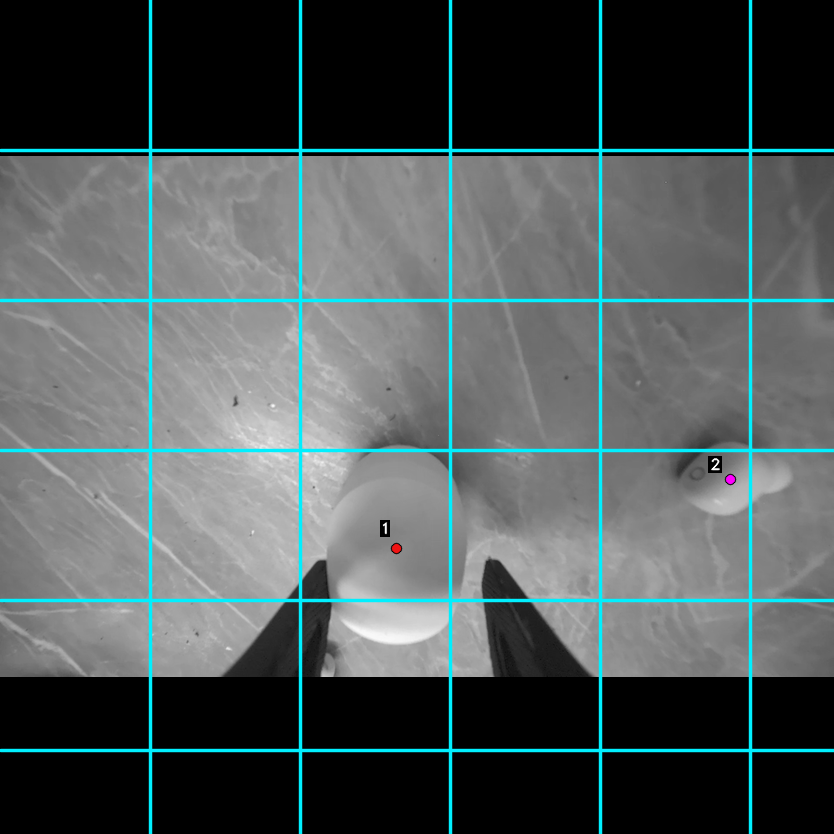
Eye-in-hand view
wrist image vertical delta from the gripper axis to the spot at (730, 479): Up 3.2 cm
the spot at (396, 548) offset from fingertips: Left 0.2 cm / up 2.2 cm / back 0.9 cm
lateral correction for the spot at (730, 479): Right
